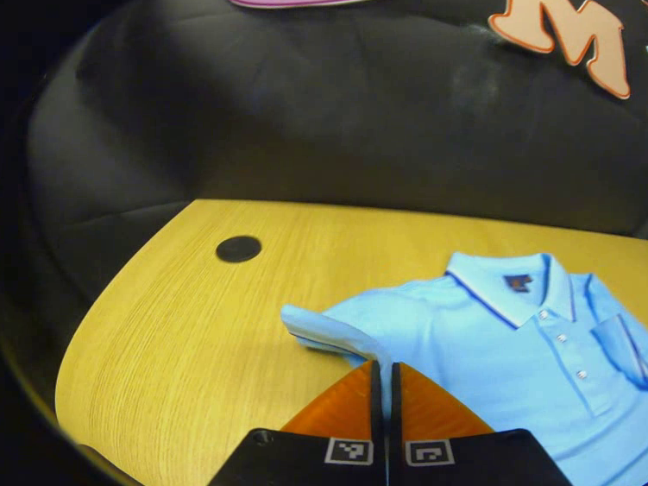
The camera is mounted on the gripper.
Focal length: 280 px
Which of point [186, 191] and point [177, 256] is at the front, depth-wise? Answer: The closer one is point [177, 256].
I need to know which of point [396, 173] and point [443, 270] is farther from the camera. Answer: Point [396, 173] is deeper.
What distance separates point [547, 211] from the camera (inches)? Answer: 14.4 in or so.
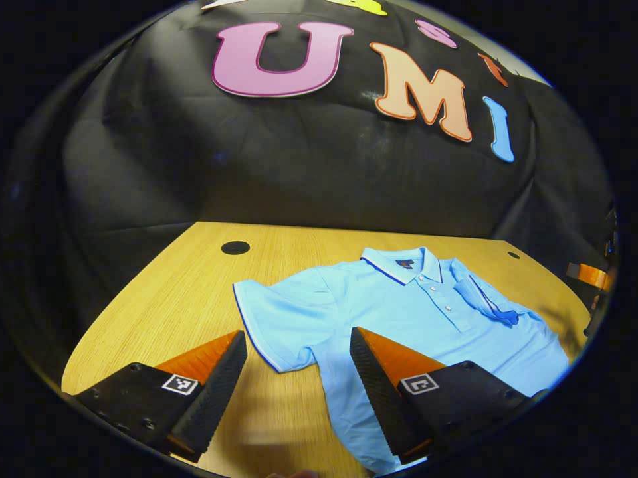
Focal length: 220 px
Which of point [189, 119] and point [233, 381] is at the front, depth-wise? Answer: The closer one is point [233, 381].
I need to know which of point [367, 297] and point [305, 89] is farther from the camera. Answer: Point [305, 89] is deeper.
What distance separates point [202, 247] from the camera (inches)? Answer: 14.7 in or so.
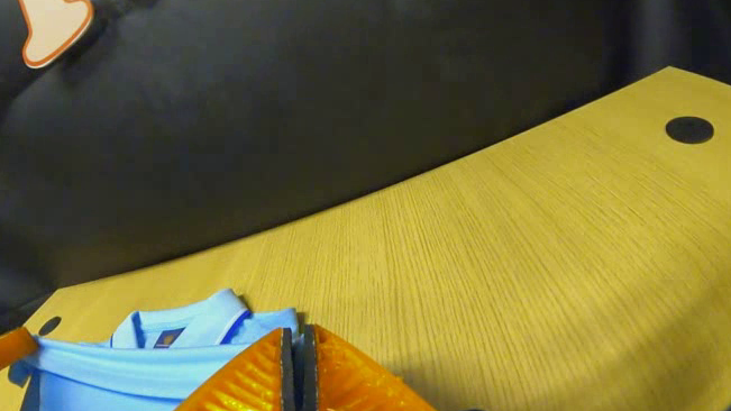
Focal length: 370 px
Which of point [36, 248] and point [225, 108] is at the front, depth-wise? Answer: The closer one is point [225, 108].
I need to know which of point [405, 173] and point [538, 309] is farther from the camera. Answer: Point [405, 173] is deeper.
What distance separates point [198, 66] from the camera (inches)? Answer: 12.0 in or so.
